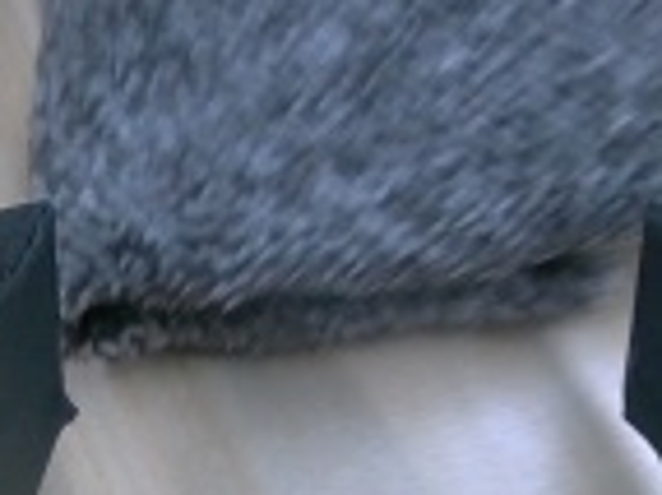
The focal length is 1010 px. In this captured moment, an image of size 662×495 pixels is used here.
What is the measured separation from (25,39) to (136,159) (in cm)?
6.5

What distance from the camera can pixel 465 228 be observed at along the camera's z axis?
93 mm

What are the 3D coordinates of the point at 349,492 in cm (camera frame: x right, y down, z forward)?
(0.2, 2.9, 12.0)

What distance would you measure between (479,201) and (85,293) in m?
0.042

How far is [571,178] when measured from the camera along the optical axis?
3.68 inches

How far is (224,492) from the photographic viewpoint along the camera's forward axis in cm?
12.1

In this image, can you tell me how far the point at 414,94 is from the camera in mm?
95

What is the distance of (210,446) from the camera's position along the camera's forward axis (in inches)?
4.87

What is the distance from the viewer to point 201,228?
97mm

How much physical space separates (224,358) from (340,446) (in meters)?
0.019

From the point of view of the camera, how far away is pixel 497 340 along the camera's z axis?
12.7 cm

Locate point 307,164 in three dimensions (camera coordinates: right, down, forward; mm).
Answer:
(-2, -8, 95)

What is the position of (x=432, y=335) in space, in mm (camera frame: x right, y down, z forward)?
(12, 11, 128)

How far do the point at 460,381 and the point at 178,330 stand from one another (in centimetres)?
3.6

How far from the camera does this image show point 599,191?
94mm

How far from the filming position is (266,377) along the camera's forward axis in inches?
5.02

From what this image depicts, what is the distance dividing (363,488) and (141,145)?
4.9 centimetres
